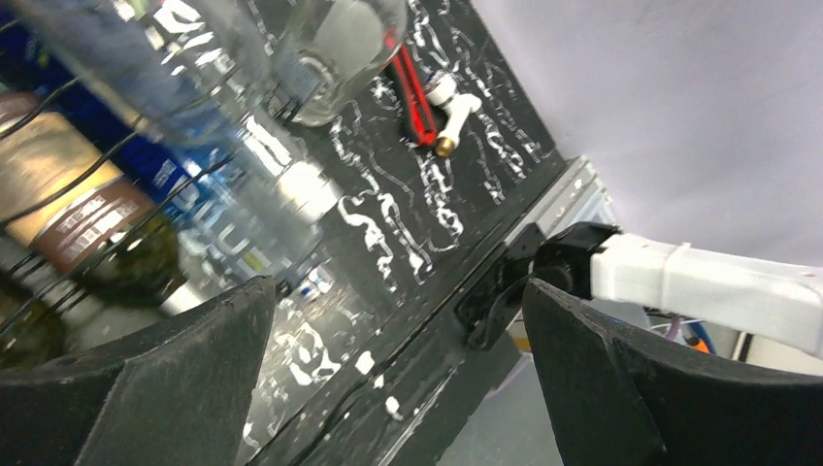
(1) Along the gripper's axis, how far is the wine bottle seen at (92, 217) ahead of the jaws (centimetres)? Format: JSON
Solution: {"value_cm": 9.6}
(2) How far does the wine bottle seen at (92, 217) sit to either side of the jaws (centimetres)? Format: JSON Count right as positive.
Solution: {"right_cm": -19.6}
